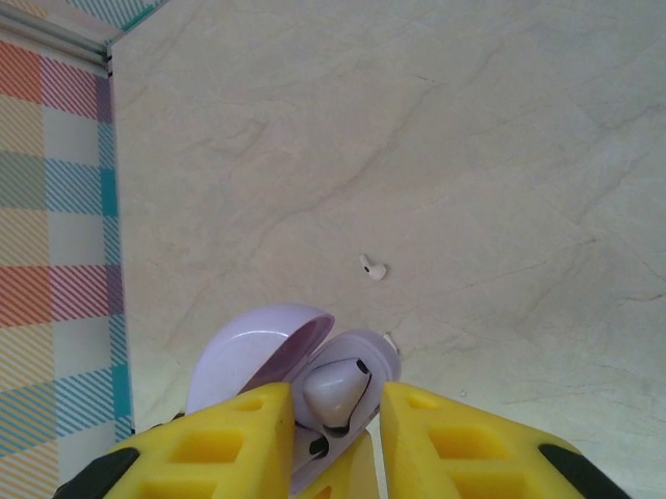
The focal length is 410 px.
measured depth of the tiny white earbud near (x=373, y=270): 15.4 inches
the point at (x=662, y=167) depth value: 10.9 inches
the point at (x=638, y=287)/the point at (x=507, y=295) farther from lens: the point at (x=507, y=295)
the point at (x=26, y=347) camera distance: 23.2 inches
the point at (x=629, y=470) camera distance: 11.2 inches
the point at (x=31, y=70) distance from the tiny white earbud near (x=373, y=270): 26.0 inches
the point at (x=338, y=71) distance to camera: 16.8 inches
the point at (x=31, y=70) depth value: 25.7 inches
